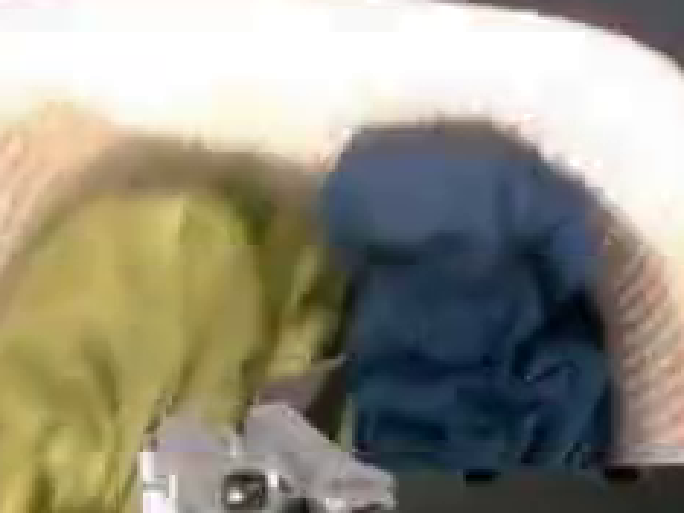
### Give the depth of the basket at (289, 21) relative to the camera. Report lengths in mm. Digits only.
462

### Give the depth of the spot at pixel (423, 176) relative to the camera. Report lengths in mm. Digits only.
507

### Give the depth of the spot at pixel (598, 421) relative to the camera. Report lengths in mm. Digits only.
491

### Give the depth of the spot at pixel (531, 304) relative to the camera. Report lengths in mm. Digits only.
501

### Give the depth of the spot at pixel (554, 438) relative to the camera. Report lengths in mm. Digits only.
487

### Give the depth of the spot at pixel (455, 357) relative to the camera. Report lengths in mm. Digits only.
498

